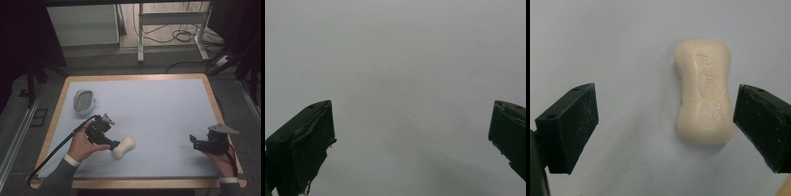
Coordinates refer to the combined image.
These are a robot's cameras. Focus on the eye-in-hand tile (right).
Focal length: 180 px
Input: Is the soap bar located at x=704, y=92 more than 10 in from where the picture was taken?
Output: No
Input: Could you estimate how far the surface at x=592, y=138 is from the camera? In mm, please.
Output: The surface at x=592, y=138 is at a depth of 163 mm.
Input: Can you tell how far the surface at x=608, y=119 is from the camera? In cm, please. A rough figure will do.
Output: The surface at x=608, y=119 lies at roughly 17 cm from the camera.
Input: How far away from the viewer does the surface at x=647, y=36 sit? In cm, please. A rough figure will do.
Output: The surface at x=647, y=36 appears at a camera distance of 19 cm.
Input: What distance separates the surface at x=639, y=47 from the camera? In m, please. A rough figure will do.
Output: From the viewpoint of this photo, the surface at x=639, y=47 is 0.18 m away.
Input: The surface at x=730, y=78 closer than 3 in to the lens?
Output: No
